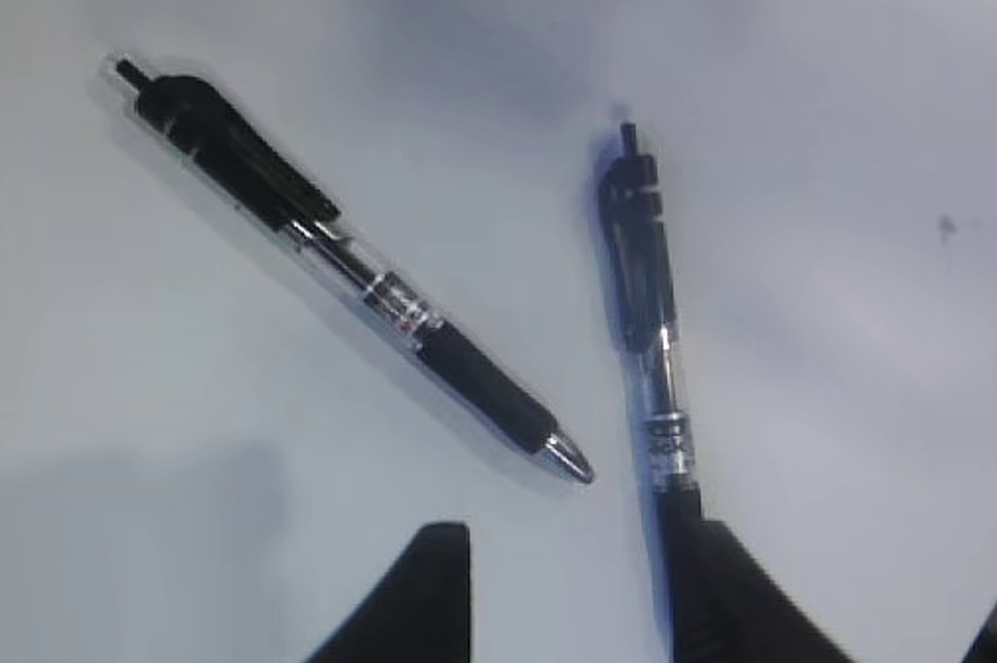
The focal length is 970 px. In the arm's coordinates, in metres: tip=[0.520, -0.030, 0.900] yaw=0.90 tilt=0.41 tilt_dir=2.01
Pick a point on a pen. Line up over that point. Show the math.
Pen: pixel (186, 111)
Going straight down, the gripper lands at: (475, 460)
Gap right in the image: about -0.068 m
Gap up in the image: about 0.083 m
Image right, in the arm's axes = (cos(yaw), sin(yaw)) = (cos(0.90), sin(0.90)) = (0.622, 0.783)
Image up, in the arm's axes = (-sin(yaw), cos(yaw)) = (-0.783, 0.622)
Move = gap right * image right + gap up * image up = -0.068 * (0.622, 0.783) + 0.083 * (-0.783, 0.622) = (-0.107, -0.002) m
Target = tip + move = (0.520, -0.030) + (-0.107, -0.002) = (0.413, -0.032) m
Length of the move = sqrt((-0.107)^2 + (-0.002)^2) = 0.107 m
Already lined up (within 0.02 m)? 0.107 >= 0.02, so no
